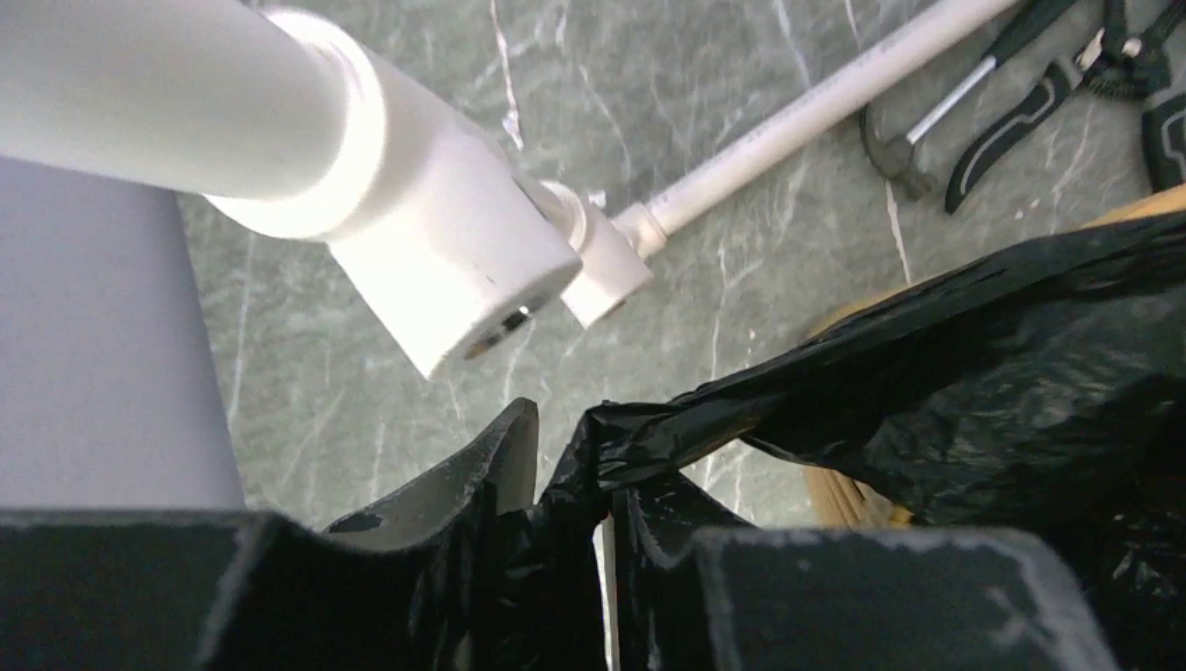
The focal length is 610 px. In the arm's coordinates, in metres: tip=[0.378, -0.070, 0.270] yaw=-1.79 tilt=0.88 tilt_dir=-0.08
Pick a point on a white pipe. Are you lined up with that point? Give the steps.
White pipe: at (167, 94)
Where the gripper would land if lowered vertically: (645, 359)
Offset right in the picture ≈ -0.023 m
Offset up in the picture ≈ 0.044 m
Picture right, in the arm's axes = (cos(yaw), sin(yaw)) = (cos(-1.79), sin(-1.79)) = (-0.217, -0.976)
Picture up, in the arm's axes = (-sin(yaw), cos(yaw)) = (0.976, -0.217)
Move = offset right * picture right + offset up * picture up = -0.023 * (-0.217, -0.976) + 0.044 * (0.976, -0.217) = (0.048, 0.013) m
Goal = tip + move = (0.378, -0.070) + (0.048, 0.013) = (0.426, -0.057) m
Distance to move = sqrt(0.048^2 + 0.013^2) = 0.050 m
Lined up (within 0.02 m)? 0.050 >= 0.02, so no
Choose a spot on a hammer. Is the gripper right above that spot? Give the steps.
Hammer: at (891, 154)
Where the gripper would land if lowered vertically: (645, 359)
Offset right in the picture ≈ 0.149 m
Offset up in the picture ≈ 0.130 m
Picture right, in the arm's axes = (cos(yaw), sin(yaw)) = (cos(-1.79), sin(-1.79)) = (-0.217, -0.976)
Picture up, in the arm's axes = (-sin(yaw), cos(yaw)) = (0.976, -0.217)
Move = offset right * picture right + offset up * picture up = 0.149 * (-0.217, -0.976) + 0.130 * (0.976, -0.217) = (0.095, -0.174) m
Goal = tip + move = (0.378, -0.070) + (0.095, -0.174) = (0.473, -0.244) m
Distance to move = sqrt(0.095^2 + (-0.174)^2) = 0.198 m
Lined up (within 0.02 m)? 0.198 >= 0.02, so no
